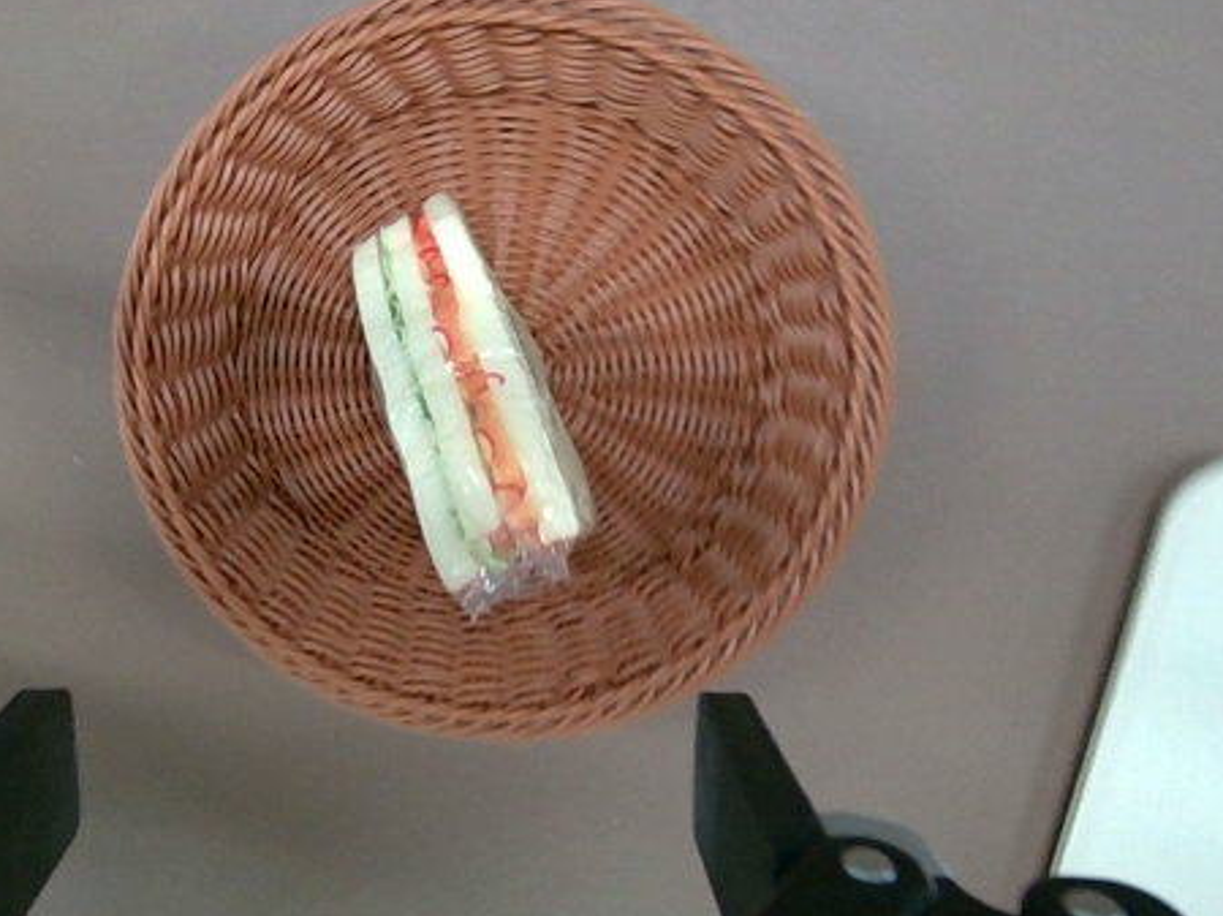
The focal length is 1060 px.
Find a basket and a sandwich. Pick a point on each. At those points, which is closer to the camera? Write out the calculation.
Basket: at (737, 384), depth ≈ 43.7 cm
Sandwich: at (466, 409), depth ≈ 35.5 cm
Depths: 35.5 < 43.7
Closer: sandwich
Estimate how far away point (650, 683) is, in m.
0.42
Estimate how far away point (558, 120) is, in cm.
42.0
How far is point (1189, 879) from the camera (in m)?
0.49
